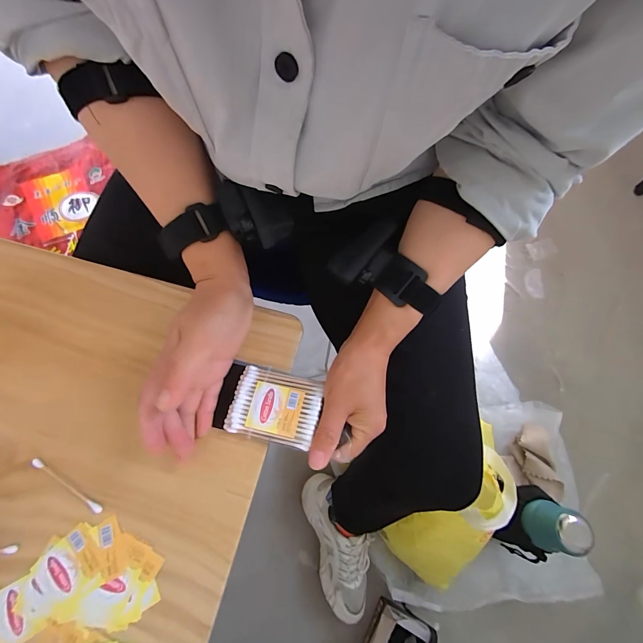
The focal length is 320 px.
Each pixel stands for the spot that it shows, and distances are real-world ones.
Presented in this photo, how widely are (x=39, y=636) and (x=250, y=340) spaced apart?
0.838 ft

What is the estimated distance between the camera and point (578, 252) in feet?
3.667

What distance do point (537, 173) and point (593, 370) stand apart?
38.00 inches

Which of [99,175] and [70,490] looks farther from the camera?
[99,175]

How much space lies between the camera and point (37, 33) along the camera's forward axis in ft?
0.614

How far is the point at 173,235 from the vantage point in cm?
24.5

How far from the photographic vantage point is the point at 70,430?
276 mm

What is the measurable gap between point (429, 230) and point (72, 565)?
1.225 feet

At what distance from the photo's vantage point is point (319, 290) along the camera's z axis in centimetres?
40.1

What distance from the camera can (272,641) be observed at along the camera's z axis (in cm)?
65.8

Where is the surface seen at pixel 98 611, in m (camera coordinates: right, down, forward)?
(-0.161, 0.210, 0.234)

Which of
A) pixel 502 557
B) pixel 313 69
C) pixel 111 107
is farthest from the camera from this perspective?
pixel 502 557

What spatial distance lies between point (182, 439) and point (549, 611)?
3.204 ft

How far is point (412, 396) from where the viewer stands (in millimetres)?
447

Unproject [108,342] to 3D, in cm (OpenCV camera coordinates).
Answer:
(-20.3, 2.0, 30.9)

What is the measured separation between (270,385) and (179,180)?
176mm

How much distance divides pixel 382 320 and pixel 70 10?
27.8 centimetres

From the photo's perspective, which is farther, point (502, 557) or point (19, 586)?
point (502, 557)

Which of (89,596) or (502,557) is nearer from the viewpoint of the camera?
(89,596)

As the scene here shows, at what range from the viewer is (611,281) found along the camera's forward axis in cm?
106.3

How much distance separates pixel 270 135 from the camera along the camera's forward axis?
0.623ft

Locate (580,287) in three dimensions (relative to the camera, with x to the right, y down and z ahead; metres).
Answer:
(0.848, -0.112, 1.061)

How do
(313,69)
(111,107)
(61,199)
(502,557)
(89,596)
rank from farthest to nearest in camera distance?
(61,199), (502,557), (89,596), (111,107), (313,69)
